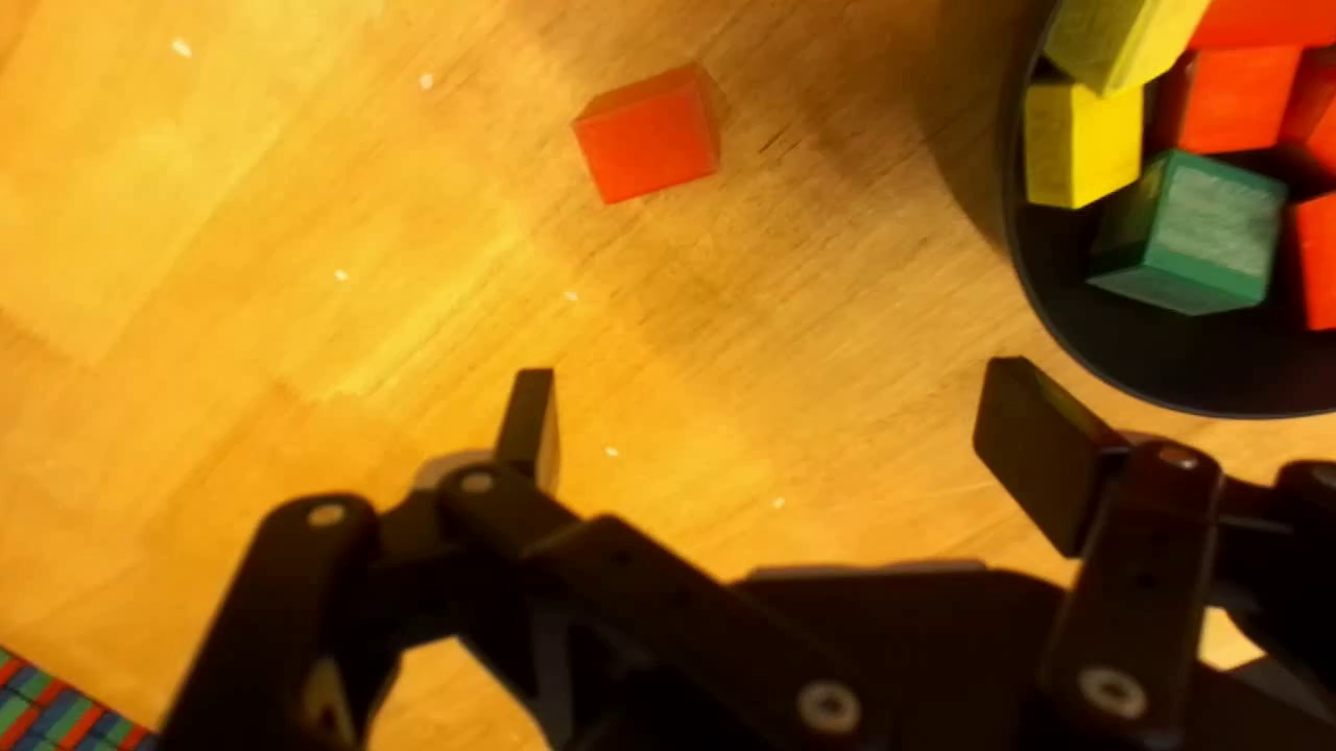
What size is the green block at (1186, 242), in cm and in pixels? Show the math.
True size ≈ 4.6 cm
Edges: (1169, 310), (1209, 157)
Apparent size = √((1209 − 1169)² + (310 − 157)²) = 158 px
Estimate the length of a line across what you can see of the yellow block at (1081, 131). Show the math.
True size ≈ 3.3 cm
Edges: (1078, 209), (1084, 85)
Apparent size = √((1084 − 1078)² + (209 − 85)²) = 124 px
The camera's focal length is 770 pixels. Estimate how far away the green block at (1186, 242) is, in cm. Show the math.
Depth = focal length × true size / apparent size = 770 × 4.6 / 158 = 22.4 cm
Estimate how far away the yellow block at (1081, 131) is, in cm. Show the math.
Depth = focal length × true size / apparent size = 770 × 3.3 / 124 = 20.5 cm
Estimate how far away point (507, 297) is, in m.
0.288
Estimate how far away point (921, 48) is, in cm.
23.5
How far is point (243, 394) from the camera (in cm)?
32.1
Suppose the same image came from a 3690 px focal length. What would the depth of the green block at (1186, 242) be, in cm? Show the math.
Depth = focal length × true size / apparent size = 3690 × 4.6 / 158 = 107.4 cm
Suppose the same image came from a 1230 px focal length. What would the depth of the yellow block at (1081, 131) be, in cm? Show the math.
Depth = focal length × true size / apparent size = 1230 × 3.3 / 124 = 32.7 cm
